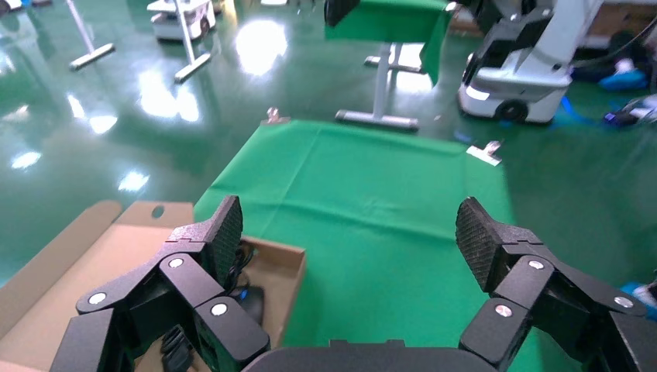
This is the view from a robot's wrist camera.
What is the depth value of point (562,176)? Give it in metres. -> That's 1.841 metres.
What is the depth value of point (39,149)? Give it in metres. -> That's 2.007 metres.
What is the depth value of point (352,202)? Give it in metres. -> That's 0.653 metres.
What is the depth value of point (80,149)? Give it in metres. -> That's 2.031 metres.
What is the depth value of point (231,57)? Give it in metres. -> That's 3.090 metres.
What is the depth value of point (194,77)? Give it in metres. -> That's 2.786 metres.
